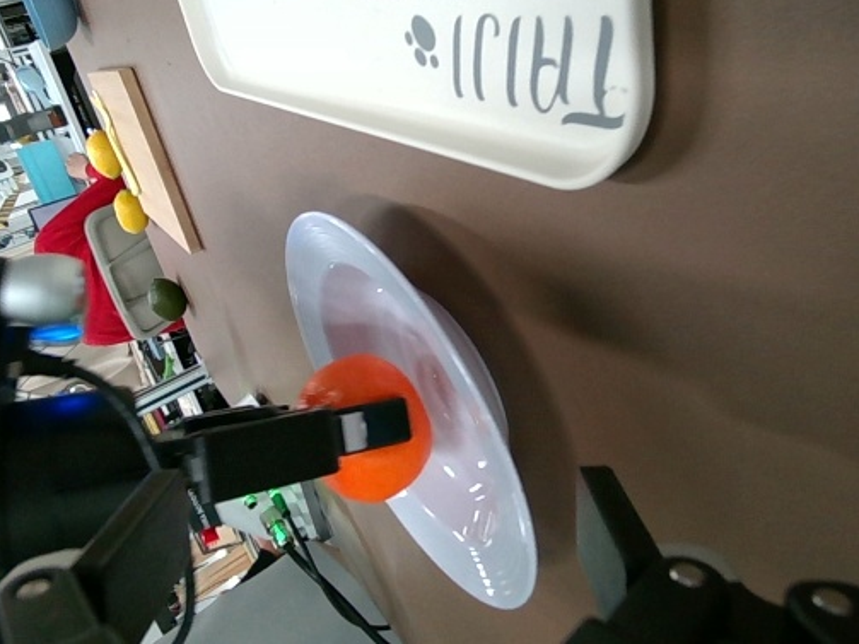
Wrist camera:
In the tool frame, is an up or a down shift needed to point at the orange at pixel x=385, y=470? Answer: Down
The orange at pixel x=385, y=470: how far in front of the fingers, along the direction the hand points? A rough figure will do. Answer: 16 centimeters
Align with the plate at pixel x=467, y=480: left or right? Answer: Right
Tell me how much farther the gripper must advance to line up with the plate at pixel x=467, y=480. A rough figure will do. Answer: 18 centimeters
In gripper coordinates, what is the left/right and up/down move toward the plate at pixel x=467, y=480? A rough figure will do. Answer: 3 centimeters to the right, 9 centimeters down
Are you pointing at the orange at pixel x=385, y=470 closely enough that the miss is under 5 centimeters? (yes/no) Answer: No
